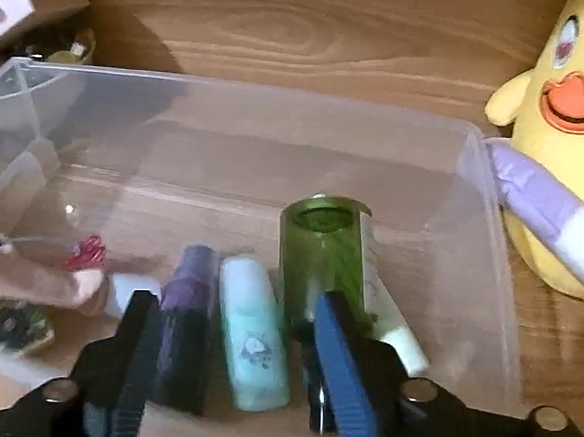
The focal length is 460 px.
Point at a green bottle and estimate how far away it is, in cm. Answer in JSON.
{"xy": [319, 264], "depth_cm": 17.5}
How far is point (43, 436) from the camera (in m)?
0.062
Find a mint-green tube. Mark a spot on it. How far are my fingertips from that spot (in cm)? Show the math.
Where the fingertips would meet: pixel (238, 318), depth ≈ 12.9 cm
Mint-green tube: pixel (253, 337), depth ≈ 17.6 cm
Ahead = object depth − fingertip depth = 17.6 − 12.9 = 4.7 cm
Right of the fingertips ≈ 0.6 cm
Down from the fingertips ≈ 2.2 cm
Straight-line distance = √(ahead² + right² + down²) = √(4.7² + 0.6² + 2.2²) = 5.2 cm
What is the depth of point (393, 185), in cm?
22.7
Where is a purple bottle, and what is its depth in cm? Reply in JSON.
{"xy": [187, 322], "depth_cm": 17.7}
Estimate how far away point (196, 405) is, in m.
0.163
